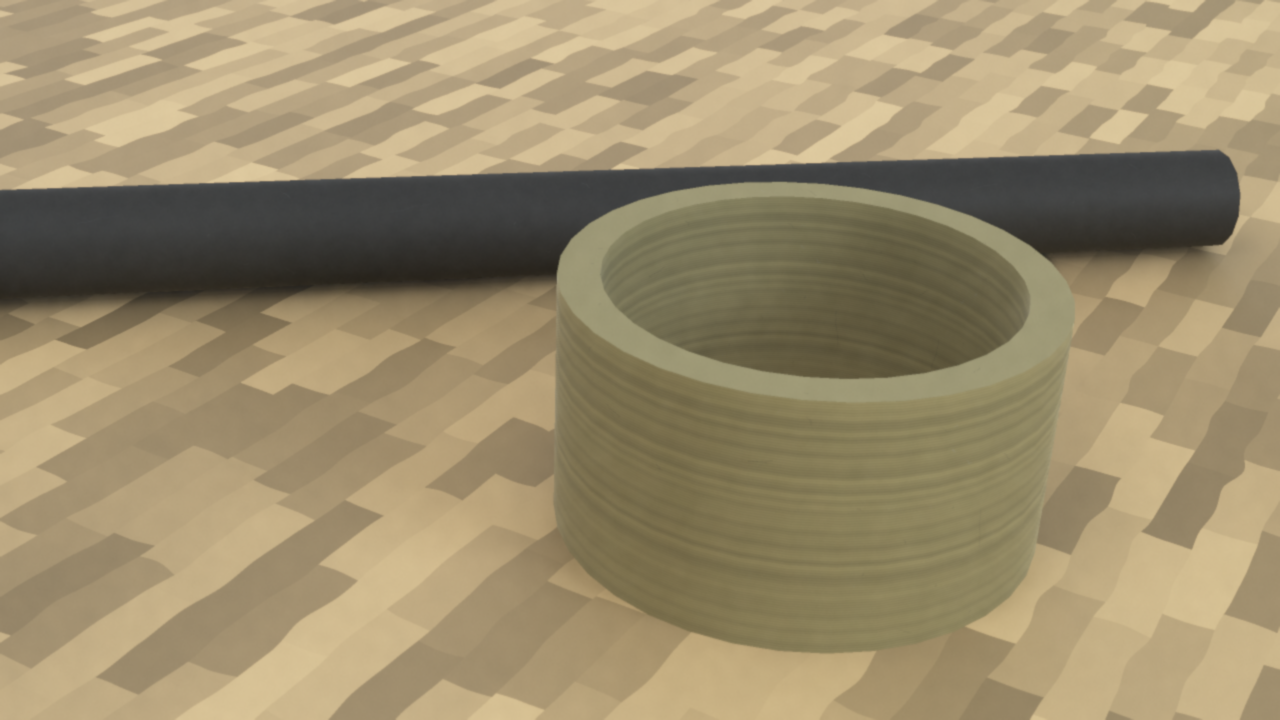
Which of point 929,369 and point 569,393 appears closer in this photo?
point 569,393

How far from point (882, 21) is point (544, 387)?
305 mm

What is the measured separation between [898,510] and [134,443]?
155 millimetres

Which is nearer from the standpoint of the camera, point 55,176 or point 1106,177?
point 1106,177

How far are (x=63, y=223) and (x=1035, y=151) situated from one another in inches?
10.90

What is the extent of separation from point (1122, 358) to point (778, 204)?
0.327ft

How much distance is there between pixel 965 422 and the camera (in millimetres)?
269

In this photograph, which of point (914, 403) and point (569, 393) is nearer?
point (914, 403)

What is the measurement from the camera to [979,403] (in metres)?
0.268

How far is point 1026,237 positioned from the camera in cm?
41.9

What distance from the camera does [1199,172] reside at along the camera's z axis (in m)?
0.425

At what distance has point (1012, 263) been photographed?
1.018 ft

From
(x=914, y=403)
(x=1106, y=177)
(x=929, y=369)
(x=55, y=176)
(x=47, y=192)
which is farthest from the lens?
(x=55, y=176)

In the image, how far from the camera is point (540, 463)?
33.4 centimetres

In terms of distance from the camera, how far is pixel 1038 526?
0.308 m

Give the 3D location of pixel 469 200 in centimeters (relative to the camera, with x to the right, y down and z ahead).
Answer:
(-3.9, -3.7, 39.2)

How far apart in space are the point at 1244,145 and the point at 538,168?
21.5 centimetres

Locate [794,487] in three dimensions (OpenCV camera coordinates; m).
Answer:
(0.024, 0.020, 0.269)

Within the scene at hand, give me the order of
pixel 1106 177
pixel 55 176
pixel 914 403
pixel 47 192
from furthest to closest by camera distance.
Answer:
pixel 55 176 > pixel 1106 177 > pixel 47 192 > pixel 914 403

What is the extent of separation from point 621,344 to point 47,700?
10.6 centimetres

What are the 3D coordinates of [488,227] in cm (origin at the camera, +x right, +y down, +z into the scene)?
(-3.5, -3.1, 39.2)

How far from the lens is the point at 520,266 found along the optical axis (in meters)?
0.399

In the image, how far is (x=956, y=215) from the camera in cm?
33.0
